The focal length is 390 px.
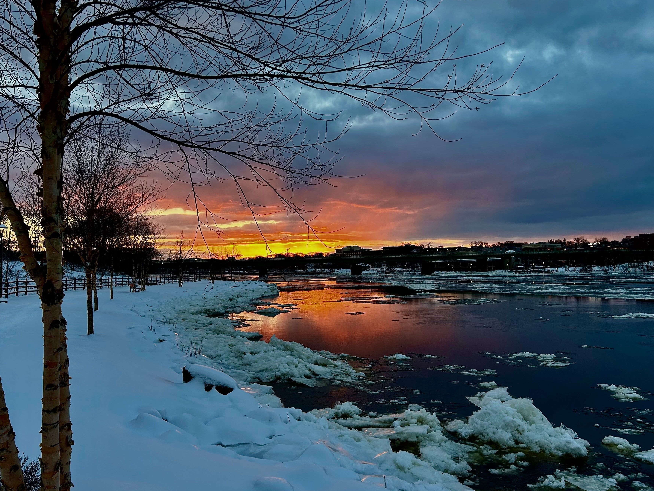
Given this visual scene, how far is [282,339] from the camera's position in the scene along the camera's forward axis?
65.3 ft

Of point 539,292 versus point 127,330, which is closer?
point 127,330

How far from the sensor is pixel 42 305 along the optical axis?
231cm

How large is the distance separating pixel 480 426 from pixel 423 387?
11.1ft

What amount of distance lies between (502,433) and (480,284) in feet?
207

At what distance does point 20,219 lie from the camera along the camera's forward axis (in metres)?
2.50

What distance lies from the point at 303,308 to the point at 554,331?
67.1ft

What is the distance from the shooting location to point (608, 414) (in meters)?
10.2

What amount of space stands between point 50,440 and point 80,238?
54.3ft

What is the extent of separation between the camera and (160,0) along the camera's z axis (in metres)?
2.85

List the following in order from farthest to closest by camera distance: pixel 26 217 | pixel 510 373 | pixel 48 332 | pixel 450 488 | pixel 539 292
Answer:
pixel 539 292, pixel 26 217, pixel 510 373, pixel 450 488, pixel 48 332

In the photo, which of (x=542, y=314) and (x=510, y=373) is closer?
(x=510, y=373)

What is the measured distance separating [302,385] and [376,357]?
196 inches

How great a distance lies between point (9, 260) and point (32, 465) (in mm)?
64562

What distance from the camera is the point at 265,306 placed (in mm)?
37054

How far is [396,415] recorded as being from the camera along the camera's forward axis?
961 cm

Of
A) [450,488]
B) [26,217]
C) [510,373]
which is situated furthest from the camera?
[26,217]

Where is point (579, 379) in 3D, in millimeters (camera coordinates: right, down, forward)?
(8403, 4471, 13228)

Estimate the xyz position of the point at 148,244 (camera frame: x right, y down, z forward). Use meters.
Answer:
(-18.98, -0.05, 41.55)

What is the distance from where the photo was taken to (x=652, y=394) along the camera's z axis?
11.7 m

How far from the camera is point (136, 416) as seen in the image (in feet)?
20.9

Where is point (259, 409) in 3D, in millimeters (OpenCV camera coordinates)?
(-1379, 3356, 8015)

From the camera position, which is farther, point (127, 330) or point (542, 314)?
point (542, 314)
